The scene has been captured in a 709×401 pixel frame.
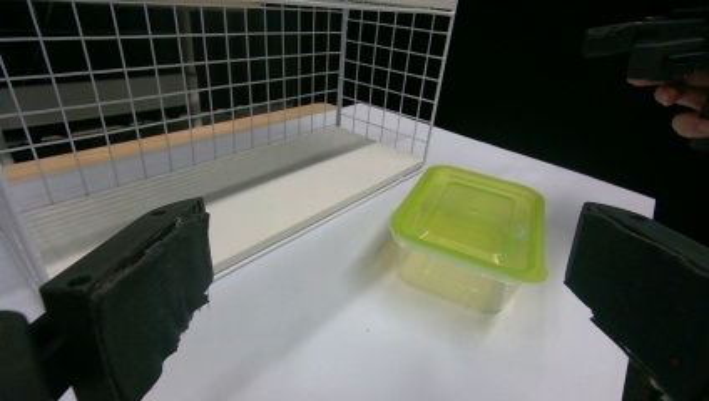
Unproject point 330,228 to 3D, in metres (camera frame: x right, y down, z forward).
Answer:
(-0.023, 0.026, 0.344)

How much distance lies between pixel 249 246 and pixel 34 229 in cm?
16.6

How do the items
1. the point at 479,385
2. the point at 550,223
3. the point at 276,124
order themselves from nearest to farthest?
the point at 479,385 → the point at 550,223 → the point at 276,124

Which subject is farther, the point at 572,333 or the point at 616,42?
the point at 616,42

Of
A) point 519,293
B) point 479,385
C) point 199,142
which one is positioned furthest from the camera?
point 199,142

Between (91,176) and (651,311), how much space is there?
442mm

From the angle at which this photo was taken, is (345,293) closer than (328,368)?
No

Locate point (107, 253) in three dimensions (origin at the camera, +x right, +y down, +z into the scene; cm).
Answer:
(-4.3, 0.9, 6.3)

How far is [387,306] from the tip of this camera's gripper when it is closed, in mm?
166

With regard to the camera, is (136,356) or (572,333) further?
(572,333)

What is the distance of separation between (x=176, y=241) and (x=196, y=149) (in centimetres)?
39.6

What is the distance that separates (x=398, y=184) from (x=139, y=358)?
385mm

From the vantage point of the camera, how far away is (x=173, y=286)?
0.241 feet

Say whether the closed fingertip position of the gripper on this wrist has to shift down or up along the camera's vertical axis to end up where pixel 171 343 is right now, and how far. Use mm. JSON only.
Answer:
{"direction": "down", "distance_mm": 21}

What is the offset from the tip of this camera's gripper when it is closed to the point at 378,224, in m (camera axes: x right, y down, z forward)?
(0.014, 0.016, 0.243)

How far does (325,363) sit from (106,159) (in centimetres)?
34.7

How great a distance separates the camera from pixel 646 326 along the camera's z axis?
0.222ft

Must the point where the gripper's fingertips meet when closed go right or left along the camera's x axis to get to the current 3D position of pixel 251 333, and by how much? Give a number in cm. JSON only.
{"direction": "left", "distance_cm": 7.6}

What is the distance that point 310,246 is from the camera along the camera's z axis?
31.7 cm

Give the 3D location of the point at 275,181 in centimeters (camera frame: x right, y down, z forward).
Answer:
(-8.4, -2.1, 38.4)

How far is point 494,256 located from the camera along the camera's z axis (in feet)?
1.04

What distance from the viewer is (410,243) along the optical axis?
26.5 centimetres

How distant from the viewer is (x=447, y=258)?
0.26 meters

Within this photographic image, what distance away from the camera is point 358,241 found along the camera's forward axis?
13.01 inches

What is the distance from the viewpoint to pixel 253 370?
0.692ft

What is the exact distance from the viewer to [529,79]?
0.69m

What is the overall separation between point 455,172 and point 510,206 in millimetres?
61
